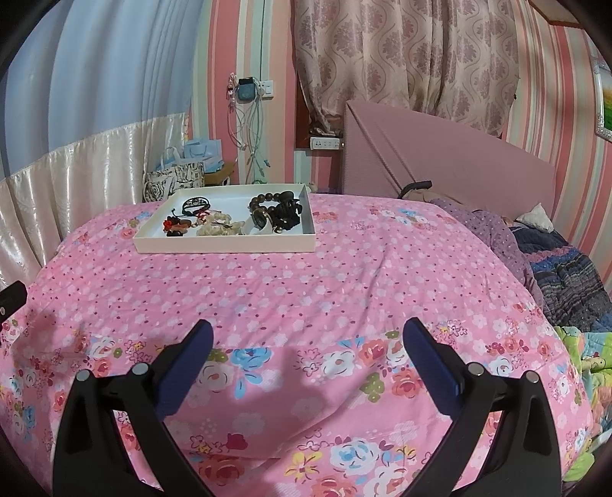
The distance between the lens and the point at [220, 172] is 92.0 centimetres.
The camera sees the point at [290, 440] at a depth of 14.8 centimetres.
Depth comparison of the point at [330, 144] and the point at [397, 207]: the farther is the point at [330, 144].
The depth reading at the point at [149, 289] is 28.7 centimetres.
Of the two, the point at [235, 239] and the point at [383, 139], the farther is the point at [383, 139].
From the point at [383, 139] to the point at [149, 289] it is 109.1 centimetres.
